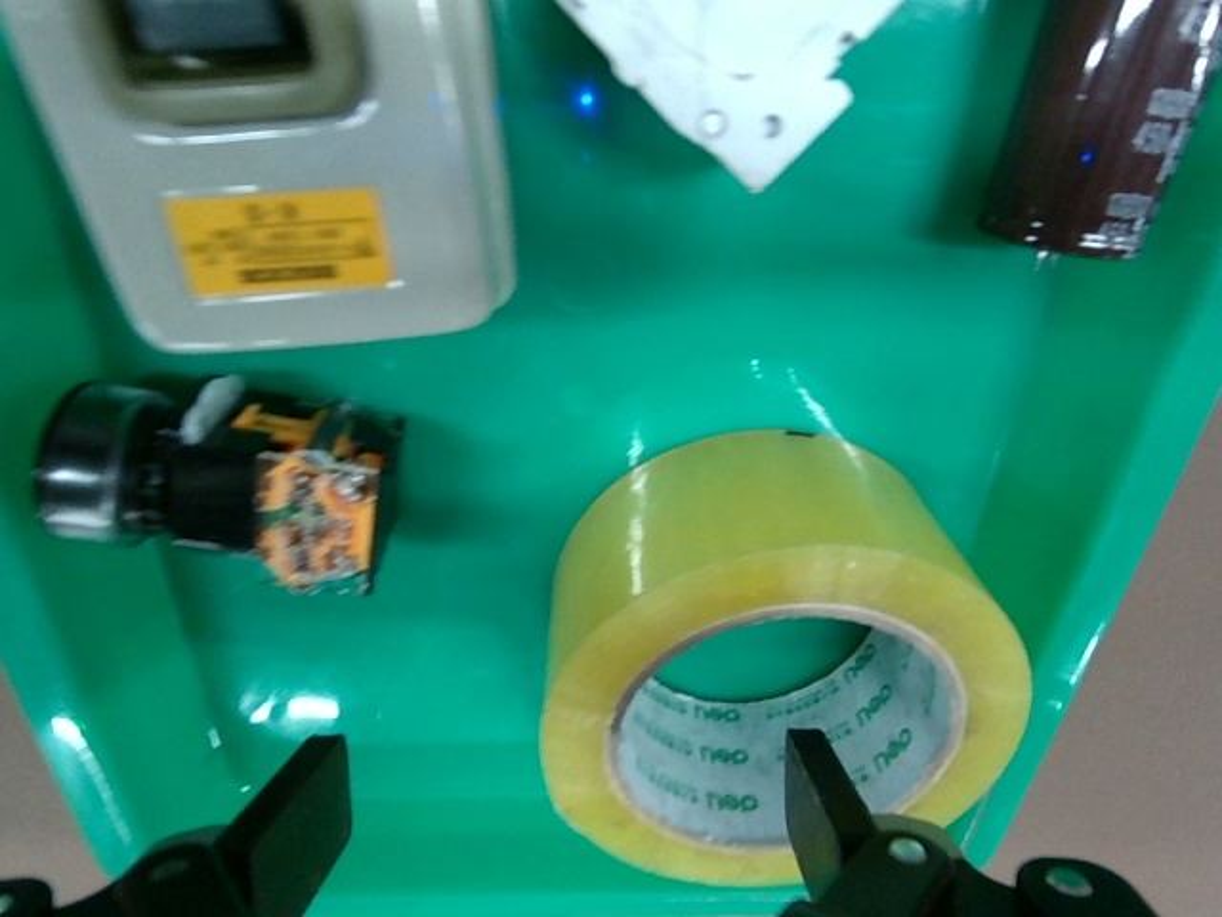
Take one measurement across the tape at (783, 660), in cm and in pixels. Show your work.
Actual size ~ 10.0 cm
Edge pixels: (541, 739), (973, 574)
Size in the image = sqrt((973 - 541)**2 + (739 - 574)**2) = 462 px
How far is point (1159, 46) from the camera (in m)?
0.121
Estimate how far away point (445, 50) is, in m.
0.098
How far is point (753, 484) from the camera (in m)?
0.164
